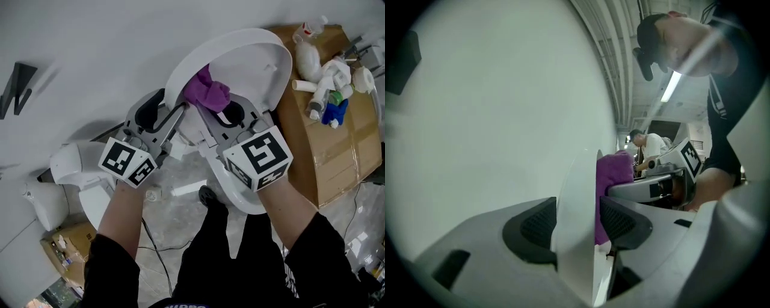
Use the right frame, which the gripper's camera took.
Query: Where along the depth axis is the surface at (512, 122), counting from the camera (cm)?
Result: The surface at (512, 122) sits 23.2 centimeters from the camera.
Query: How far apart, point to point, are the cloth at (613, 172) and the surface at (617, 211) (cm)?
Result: A straight line from the cloth at (613, 172) to the surface at (617, 211) would be 6.5 centimeters long.
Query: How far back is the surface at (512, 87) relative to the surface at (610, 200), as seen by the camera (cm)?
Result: The depth gap between the surface at (610, 200) and the farther surface at (512, 87) is 12.5 centimeters.
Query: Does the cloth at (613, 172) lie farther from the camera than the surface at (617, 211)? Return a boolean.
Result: True
